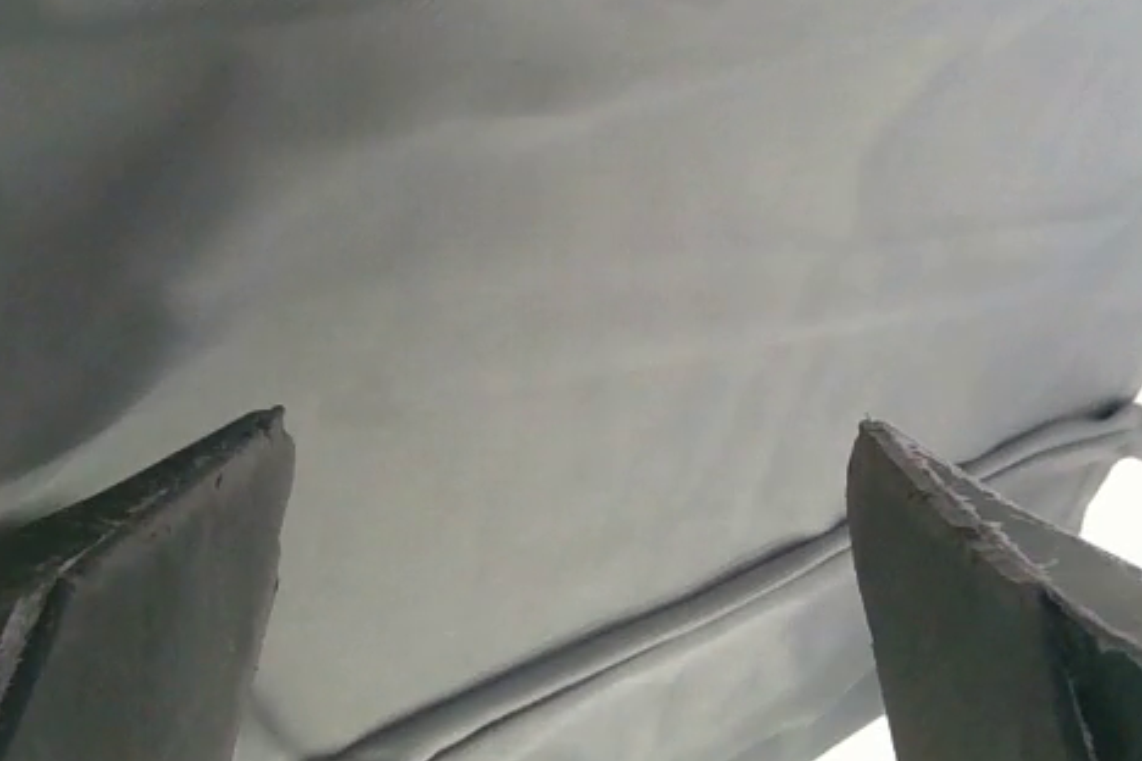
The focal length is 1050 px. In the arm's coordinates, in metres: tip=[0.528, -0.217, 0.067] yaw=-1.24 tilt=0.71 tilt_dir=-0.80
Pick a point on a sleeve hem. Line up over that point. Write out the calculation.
Sleeve hem: pixel (747, 608)
Spot straight below the gripper: (418, 295)
Gap right in the image: about 0.099 m
Gap up in the image: about -0.156 m
Image right, in the arm's axes = (cos(yaw), sin(yaw)) = (cos(-1.24), sin(-1.24)) = (0.325, -0.946)
Image up, in the arm's axes = (-sin(yaw), cos(yaw)) = (0.946, 0.325)
Move = gap right * image right + gap up * image up = 0.099 * (0.325, -0.946) + (-0.156) * (0.946, 0.325) = (-0.115, -0.144) m
New position = tip + move = (0.528, -0.217) + (-0.115, -0.144) = (0.413, -0.361) m
Distance to move = sqrt((-0.115)^2 + (-0.144)^2) = 0.184 m
Lined up already (within 0.02 m)? 0.184 >= 0.02, so no
